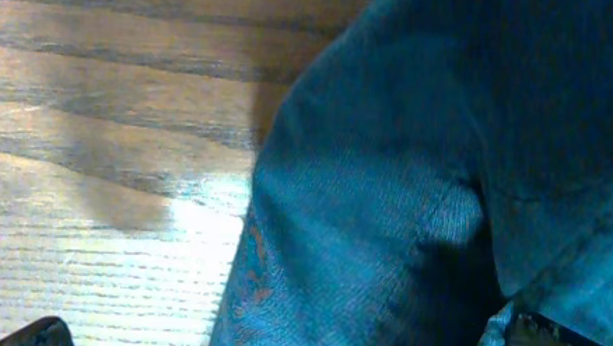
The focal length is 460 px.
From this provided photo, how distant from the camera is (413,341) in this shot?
0.402ft

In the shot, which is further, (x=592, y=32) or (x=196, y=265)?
(x=196, y=265)

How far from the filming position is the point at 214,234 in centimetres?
11.8

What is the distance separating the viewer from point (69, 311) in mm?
127

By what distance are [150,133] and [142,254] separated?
34 mm

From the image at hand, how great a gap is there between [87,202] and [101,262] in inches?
0.70

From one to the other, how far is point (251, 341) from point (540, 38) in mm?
103

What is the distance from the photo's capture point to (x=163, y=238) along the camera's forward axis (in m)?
0.119

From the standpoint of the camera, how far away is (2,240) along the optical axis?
4.67 inches

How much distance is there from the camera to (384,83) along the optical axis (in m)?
0.102

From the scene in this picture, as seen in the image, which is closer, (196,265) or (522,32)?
(522,32)

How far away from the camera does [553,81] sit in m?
0.103

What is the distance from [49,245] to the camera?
11.9cm

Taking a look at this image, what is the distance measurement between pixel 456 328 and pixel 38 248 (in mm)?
115

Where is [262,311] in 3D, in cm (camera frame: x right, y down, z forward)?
(-1.2, 3.7, 12.0)

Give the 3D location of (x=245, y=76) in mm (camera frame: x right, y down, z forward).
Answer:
(-14, -22, 105)

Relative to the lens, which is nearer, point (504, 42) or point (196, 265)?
point (504, 42)

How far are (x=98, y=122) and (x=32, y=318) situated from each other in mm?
65

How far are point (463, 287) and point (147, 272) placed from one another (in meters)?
0.084

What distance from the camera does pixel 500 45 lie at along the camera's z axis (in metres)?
0.101

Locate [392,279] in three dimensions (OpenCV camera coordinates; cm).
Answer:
(2.2, 2.7, 11.6)
